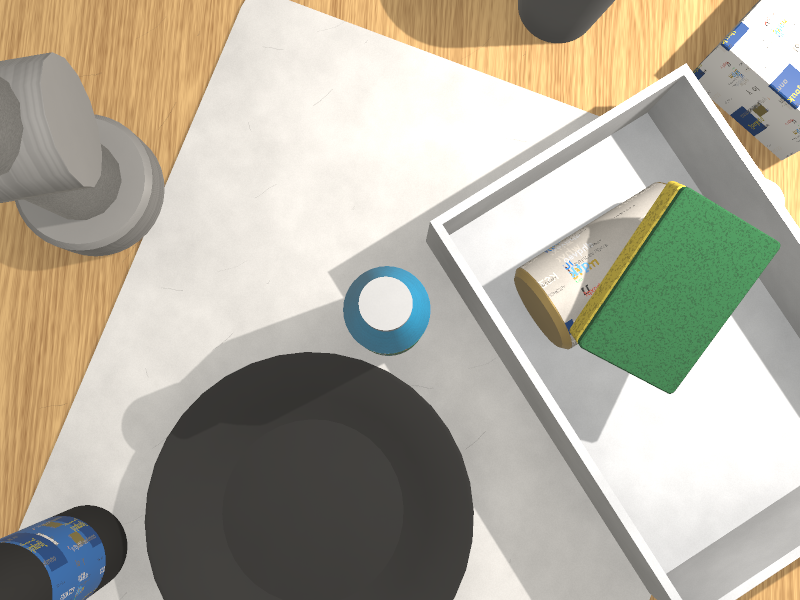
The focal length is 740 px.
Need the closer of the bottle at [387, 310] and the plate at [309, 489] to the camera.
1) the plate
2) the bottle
2
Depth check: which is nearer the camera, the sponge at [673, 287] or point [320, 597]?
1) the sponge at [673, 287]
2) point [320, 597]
1
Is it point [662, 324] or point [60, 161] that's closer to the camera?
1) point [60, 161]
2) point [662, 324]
1
